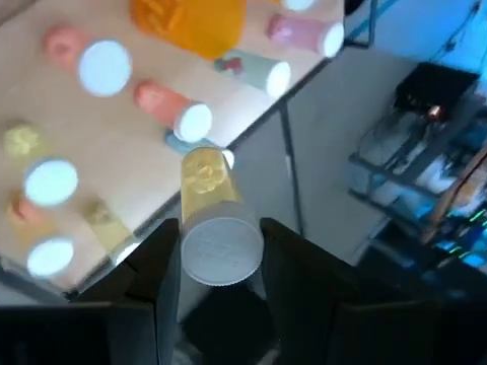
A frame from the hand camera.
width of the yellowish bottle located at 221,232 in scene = 2.1 centimetres
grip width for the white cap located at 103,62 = 2.6 centimetres
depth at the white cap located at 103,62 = 15.6 centimetres
